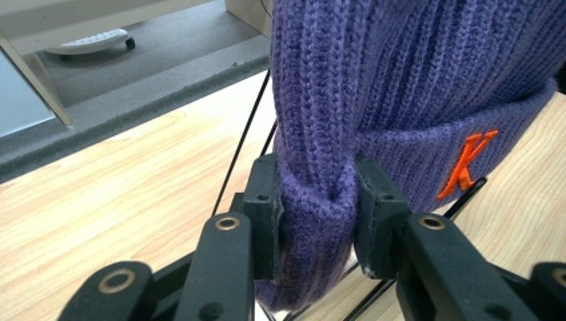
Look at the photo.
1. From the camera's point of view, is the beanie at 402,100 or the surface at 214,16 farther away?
The surface at 214,16.
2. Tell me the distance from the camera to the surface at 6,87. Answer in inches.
Roughly 39.8 inches.
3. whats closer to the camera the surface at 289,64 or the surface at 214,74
The surface at 289,64.
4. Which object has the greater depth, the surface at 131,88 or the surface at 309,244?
The surface at 131,88.
